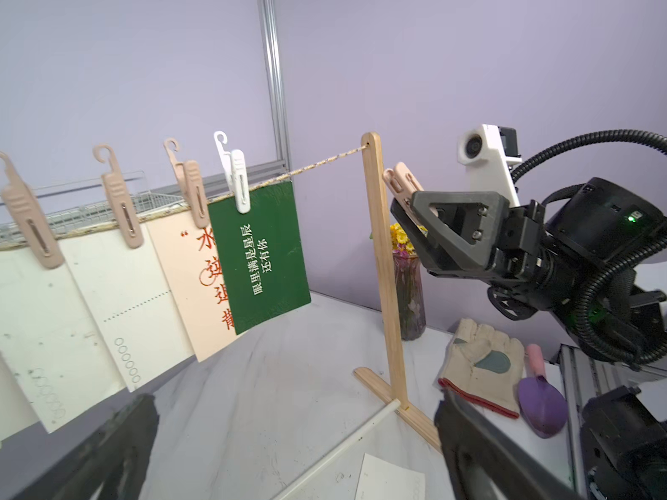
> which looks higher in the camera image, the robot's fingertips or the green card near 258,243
the green card near 258,243
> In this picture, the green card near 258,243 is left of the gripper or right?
left
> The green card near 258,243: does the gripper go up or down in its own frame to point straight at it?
down
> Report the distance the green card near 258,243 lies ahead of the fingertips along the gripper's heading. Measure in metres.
0.217 metres
